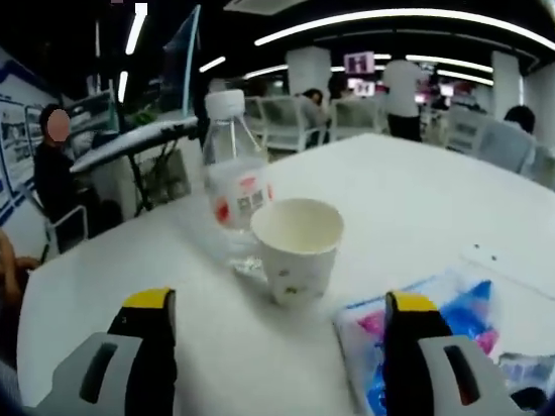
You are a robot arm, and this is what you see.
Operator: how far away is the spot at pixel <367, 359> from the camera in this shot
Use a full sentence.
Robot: Relative to the camera, the spot at pixel <367, 359> sits at a depth of 0.113 m.
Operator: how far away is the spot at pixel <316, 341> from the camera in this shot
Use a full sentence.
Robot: Relative to the camera, the spot at pixel <316, 341> sits at a depth of 0.145 m.
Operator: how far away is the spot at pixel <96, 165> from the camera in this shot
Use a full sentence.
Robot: Relative to the camera, the spot at pixel <96, 165> sits at a depth of 0.259 m.
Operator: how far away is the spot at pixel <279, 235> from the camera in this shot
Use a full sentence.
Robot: Relative to the camera, the spot at pixel <279, 235> sits at a depth of 0.186 m.
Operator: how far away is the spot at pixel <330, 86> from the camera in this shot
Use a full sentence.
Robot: Relative to the camera, the spot at pixel <330, 86> sits at a depth of 1.704 m.
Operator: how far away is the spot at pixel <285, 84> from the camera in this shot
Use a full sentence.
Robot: Relative to the camera, the spot at pixel <285, 84> sits at a depth of 4.655 m.
